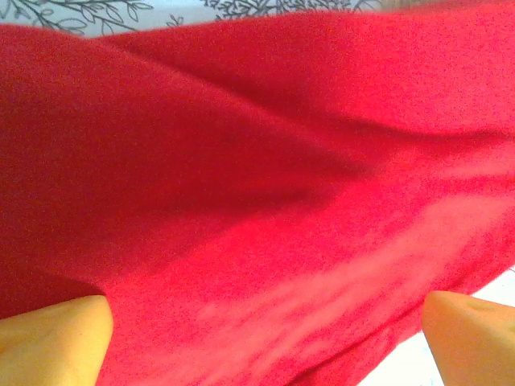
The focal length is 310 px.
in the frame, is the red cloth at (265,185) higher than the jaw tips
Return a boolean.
True

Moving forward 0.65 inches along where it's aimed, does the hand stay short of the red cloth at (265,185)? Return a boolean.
True

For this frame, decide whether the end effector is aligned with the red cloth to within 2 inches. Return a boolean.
True

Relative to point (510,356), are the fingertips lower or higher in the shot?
Higher

